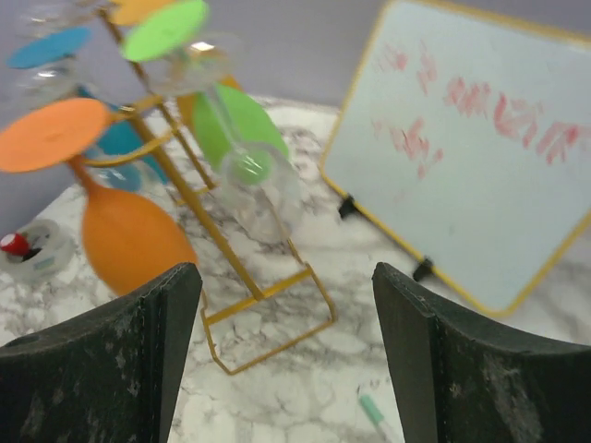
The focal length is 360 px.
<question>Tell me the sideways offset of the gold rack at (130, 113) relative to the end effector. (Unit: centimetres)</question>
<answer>10.3 cm to the left</answer>
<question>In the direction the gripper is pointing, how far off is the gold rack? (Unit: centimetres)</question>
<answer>12.6 cm</answer>
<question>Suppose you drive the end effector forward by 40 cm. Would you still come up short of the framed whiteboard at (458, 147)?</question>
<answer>no</answer>
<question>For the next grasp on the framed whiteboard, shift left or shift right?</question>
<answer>right</answer>
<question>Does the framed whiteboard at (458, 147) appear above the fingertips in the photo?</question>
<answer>yes</answer>
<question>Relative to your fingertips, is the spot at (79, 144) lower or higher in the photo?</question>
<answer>higher</answer>
